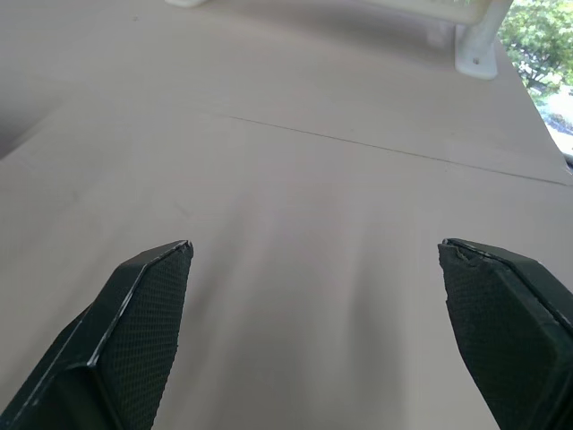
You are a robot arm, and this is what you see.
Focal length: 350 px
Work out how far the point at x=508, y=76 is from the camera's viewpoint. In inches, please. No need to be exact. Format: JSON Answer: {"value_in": 16}
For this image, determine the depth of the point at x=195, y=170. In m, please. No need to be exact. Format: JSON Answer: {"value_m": 0.23}
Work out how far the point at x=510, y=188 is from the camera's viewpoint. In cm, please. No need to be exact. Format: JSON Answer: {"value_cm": 26}
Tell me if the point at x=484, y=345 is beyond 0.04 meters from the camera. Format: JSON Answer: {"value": true}
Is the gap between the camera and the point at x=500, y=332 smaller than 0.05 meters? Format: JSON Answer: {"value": false}
